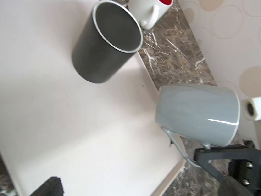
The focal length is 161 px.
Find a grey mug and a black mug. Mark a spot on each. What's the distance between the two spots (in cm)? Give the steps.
Grey mug: pixel (198, 113), depth ≈ 20.5 cm
Black mug: pixel (106, 43), depth ≈ 20.0 cm
Difference in the image plane ≈ 14.2 cm
Depth difference = 20.5 − 20.0 = 0.5 cm
Straight-line distance = √(difference in the image plane² + depth difference²) = √(14.2² + 0.5²) = 14.2 cm
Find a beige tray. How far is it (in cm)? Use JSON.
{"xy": [24, 81], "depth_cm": 21.8}
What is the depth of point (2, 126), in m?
0.19
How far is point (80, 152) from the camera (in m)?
0.23
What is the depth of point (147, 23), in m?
0.37
